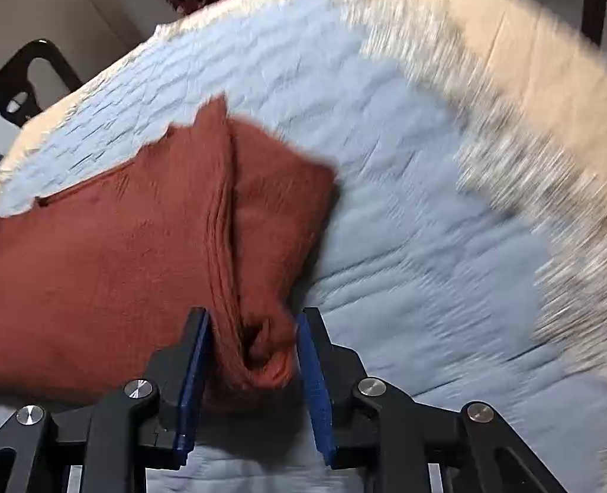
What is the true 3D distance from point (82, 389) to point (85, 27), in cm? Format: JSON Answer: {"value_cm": 124.9}
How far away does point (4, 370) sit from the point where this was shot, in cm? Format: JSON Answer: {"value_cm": 16.7}
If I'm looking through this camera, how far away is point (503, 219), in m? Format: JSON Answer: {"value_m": 0.144}
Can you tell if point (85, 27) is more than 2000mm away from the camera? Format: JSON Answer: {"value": false}
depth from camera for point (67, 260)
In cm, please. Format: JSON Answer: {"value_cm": 20.1}
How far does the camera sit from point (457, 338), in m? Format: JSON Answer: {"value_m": 0.128}
